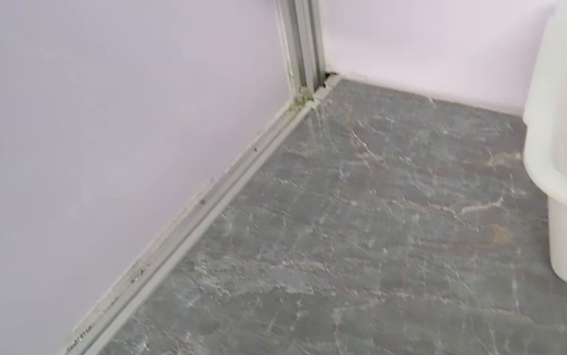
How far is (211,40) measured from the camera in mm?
440

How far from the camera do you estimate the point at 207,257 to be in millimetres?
363

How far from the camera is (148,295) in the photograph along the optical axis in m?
0.35

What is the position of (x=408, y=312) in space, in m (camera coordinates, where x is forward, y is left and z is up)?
(0.284, -0.085, -0.085)

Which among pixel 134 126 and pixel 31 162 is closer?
pixel 31 162

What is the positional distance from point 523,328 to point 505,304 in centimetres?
2.0

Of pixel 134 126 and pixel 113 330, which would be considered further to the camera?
pixel 134 126

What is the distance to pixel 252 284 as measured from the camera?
0.33 meters

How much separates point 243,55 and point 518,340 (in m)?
0.36

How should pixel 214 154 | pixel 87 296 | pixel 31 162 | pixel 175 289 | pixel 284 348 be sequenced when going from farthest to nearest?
1. pixel 214 154
2. pixel 87 296
3. pixel 175 289
4. pixel 31 162
5. pixel 284 348

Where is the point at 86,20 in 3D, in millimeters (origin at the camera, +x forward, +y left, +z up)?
(341, 126, 96)

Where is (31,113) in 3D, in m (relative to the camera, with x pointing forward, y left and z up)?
(0.319, 0.151, 0.035)

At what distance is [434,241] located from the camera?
0.33 meters

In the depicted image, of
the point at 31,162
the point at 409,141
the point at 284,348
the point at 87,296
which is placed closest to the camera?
the point at 284,348

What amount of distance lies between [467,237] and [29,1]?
31.9 centimetres

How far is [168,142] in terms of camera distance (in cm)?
42.0

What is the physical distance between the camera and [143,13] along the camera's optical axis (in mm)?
377

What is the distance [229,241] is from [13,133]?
5.94 inches

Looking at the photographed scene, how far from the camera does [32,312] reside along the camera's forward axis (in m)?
0.34

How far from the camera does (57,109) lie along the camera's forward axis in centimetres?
33.3

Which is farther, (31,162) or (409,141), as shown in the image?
(409,141)

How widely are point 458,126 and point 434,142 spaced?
1.37 inches

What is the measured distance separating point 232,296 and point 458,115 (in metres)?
0.28
